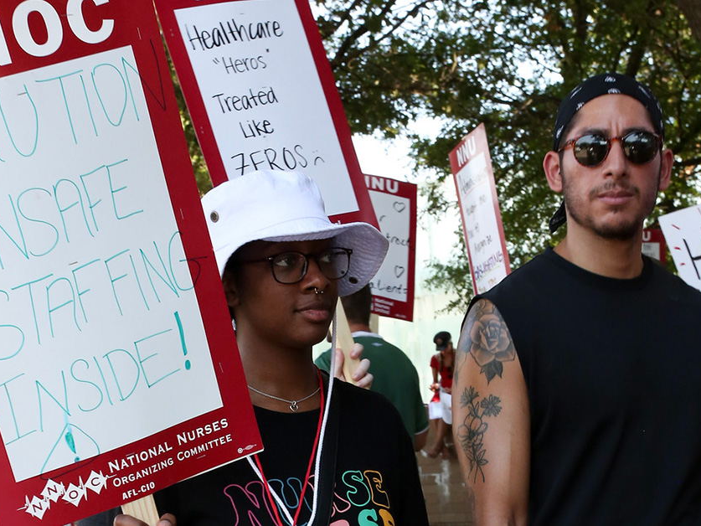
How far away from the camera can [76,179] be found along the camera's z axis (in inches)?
84.7

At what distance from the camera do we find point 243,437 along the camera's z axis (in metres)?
2.20

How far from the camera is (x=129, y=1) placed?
2214 mm

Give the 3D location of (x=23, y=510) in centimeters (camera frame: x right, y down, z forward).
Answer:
(-66, 50, 203)

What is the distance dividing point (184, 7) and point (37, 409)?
70.7 inches

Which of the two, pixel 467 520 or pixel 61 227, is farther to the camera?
pixel 467 520

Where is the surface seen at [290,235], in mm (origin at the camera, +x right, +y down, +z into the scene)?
(-140, -63, 2340)

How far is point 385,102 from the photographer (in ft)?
36.4

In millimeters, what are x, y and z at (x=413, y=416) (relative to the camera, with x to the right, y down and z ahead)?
(327, 802, 5277)

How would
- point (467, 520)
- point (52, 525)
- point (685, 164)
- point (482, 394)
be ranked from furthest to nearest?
point (685, 164)
point (467, 520)
point (482, 394)
point (52, 525)

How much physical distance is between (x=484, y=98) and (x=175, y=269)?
31.7 ft

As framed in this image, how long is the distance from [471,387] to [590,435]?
0.99ft

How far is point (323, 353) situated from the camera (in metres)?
4.33

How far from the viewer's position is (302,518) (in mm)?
2239

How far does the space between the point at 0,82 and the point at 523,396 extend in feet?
4.56

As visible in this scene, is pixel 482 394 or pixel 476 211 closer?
pixel 482 394

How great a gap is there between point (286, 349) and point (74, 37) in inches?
34.4

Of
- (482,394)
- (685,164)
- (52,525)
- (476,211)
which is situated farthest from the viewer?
(685,164)

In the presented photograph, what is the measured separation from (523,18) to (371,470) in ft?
30.6

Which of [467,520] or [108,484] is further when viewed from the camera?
[467,520]

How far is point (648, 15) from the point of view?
10.1m

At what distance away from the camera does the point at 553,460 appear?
245 cm

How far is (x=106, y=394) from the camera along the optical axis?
6.96 feet
